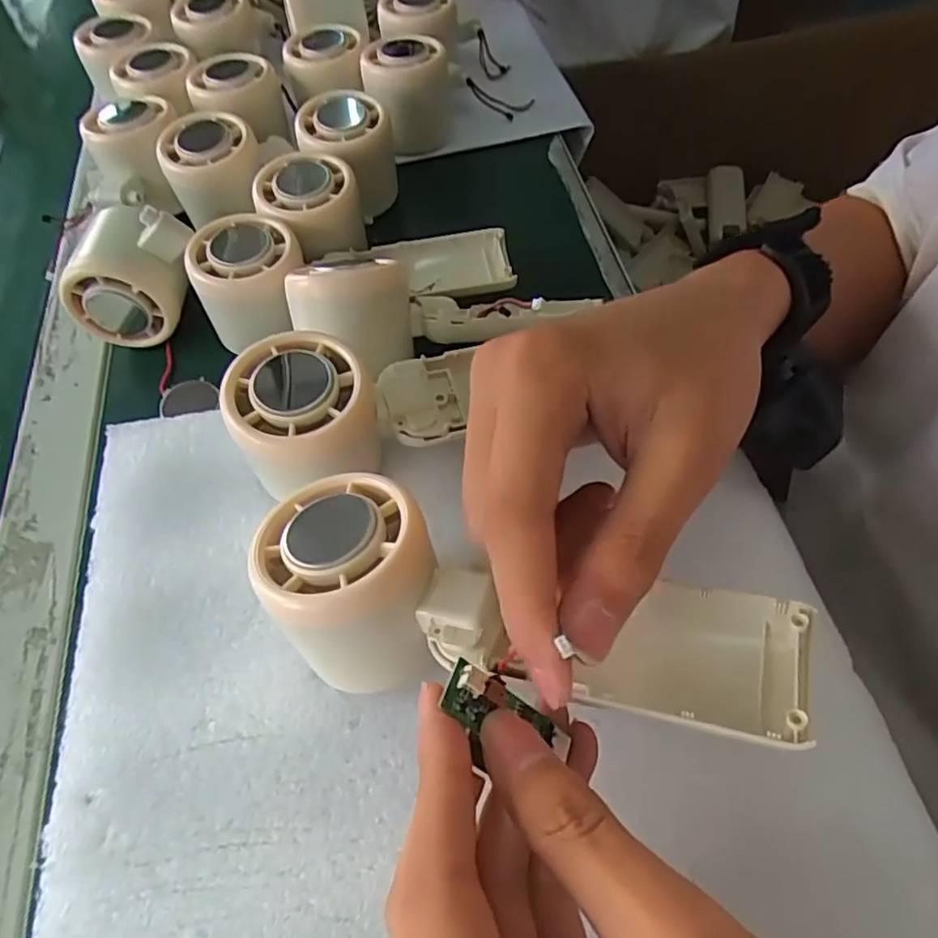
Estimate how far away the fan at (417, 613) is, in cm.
19.8
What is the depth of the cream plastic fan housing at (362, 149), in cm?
39.5
